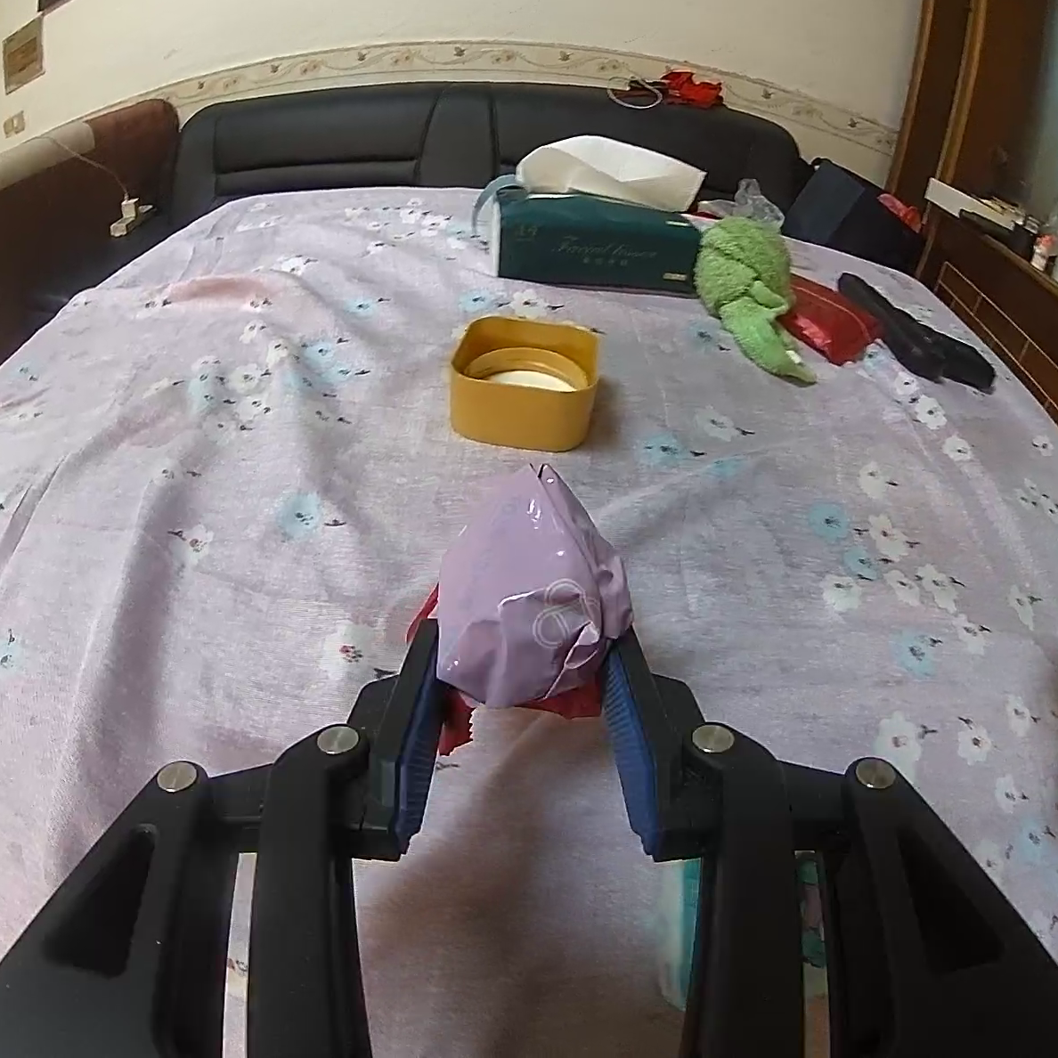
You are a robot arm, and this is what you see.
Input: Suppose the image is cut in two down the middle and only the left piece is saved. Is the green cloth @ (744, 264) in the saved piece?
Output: no
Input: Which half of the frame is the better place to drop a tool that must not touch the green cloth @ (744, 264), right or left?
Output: left
